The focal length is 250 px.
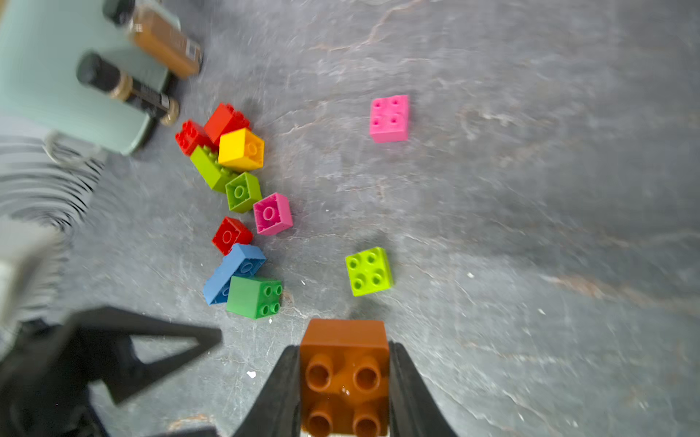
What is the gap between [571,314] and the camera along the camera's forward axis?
16.1 centimetres

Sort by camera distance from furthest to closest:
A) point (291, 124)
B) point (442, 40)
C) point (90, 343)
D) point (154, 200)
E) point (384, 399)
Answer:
point (154, 200)
point (291, 124)
point (442, 40)
point (90, 343)
point (384, 399)

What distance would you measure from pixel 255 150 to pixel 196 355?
200 mm

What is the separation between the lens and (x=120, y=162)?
437 millimetres

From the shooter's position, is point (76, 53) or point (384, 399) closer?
point (384, 399)

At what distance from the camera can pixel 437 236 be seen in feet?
0.665

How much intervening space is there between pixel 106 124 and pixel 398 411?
1.617ft

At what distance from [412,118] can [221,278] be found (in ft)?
0.787

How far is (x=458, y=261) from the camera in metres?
0.193

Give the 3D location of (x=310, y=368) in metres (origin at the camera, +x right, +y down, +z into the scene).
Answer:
(-0.010, 0.046, 0.080)

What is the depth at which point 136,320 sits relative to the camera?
0.536 ft

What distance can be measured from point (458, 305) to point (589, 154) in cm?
13.5

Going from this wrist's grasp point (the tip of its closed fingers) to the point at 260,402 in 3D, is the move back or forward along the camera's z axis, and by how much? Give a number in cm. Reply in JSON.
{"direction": "back", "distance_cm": 3.0}

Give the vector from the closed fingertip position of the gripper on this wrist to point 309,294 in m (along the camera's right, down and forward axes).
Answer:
(-0.034, 0.020, 0.147)

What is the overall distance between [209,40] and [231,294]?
0.376m

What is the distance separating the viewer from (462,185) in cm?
20.2

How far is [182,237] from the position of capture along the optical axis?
33.3 centimetres

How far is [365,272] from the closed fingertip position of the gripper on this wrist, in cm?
10.8

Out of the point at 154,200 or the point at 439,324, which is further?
the point at 154,200

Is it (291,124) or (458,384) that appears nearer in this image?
(458,384)

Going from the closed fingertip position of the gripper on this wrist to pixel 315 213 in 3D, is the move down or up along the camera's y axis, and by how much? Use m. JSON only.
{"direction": "up", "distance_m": 0.055}

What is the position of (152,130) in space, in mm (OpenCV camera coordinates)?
(-321, -137, 412)

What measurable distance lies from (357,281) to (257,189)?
154 mm

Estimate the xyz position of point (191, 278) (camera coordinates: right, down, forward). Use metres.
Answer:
(-0.194, 0.073, 0.314)

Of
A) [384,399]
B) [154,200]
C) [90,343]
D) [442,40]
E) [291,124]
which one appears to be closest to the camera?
[384,399]

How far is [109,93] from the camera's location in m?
0.319

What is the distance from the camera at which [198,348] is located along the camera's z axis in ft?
0.593
